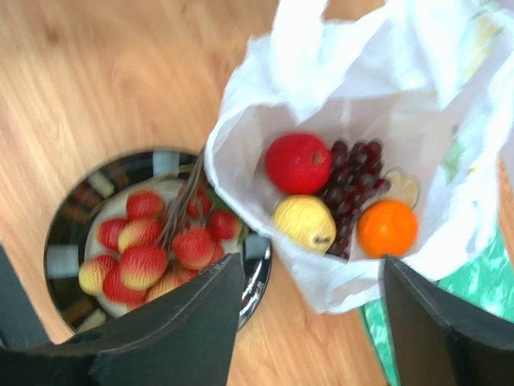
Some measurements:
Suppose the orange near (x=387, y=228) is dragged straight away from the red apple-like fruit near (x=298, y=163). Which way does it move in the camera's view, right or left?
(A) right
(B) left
A
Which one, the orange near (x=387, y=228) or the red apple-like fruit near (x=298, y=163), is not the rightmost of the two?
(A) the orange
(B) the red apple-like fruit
B
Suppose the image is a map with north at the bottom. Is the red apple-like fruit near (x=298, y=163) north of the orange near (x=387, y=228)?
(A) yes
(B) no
B
